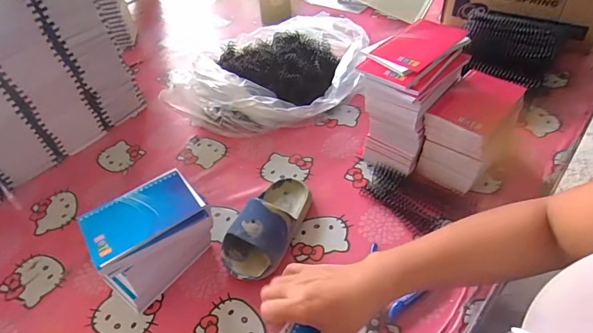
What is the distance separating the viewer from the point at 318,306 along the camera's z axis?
0.371 m

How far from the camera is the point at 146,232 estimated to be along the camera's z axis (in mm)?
437

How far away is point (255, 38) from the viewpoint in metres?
0.822

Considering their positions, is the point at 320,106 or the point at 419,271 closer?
the point at 419,271

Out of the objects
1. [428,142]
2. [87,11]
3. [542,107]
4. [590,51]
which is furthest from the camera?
[590,51]

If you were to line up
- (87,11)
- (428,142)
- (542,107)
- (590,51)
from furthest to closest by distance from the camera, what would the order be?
(590,51) → (542,107) → (87,11) → (428,142)

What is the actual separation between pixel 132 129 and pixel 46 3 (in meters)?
0.257

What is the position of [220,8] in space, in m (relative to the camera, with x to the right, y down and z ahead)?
(-0.236, -0.487, 1.202)

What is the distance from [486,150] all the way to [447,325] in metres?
0.230

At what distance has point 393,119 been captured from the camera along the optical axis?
0.565m

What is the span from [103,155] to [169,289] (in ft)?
1.084

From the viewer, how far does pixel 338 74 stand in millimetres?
724

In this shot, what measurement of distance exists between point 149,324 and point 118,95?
0.459m

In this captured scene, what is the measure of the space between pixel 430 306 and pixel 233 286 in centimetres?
24.5

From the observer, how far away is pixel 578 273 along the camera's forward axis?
25.8 cm

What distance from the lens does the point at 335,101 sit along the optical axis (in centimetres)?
70.4

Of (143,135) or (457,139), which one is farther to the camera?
(143,135)

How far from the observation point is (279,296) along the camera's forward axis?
392 millimetres

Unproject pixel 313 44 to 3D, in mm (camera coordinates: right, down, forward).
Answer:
(35, -263, 847)

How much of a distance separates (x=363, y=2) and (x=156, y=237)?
2.701ft

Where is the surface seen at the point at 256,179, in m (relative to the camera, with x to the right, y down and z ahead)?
(-0.067, 0.021, 0.643)

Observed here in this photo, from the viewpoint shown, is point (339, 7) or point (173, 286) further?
point (339, 7)

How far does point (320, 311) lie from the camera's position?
1.217 ft
